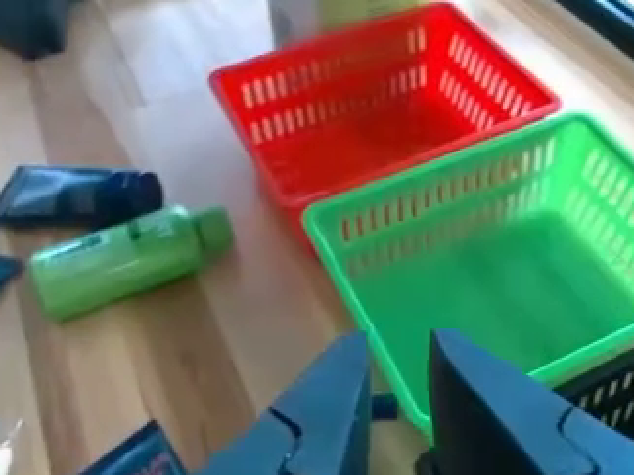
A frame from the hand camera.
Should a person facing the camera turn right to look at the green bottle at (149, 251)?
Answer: yes
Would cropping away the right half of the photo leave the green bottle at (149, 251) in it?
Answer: yes
